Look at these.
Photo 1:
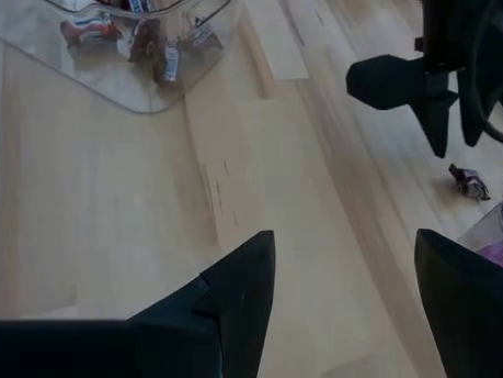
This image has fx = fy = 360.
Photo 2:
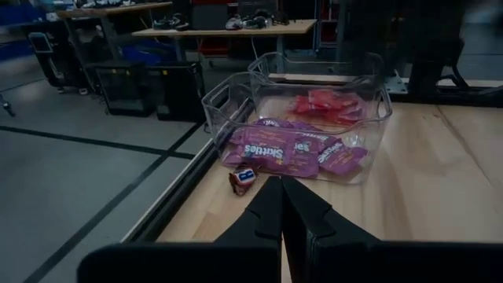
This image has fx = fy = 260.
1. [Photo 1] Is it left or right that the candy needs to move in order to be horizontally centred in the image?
right
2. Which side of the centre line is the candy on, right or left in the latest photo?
right
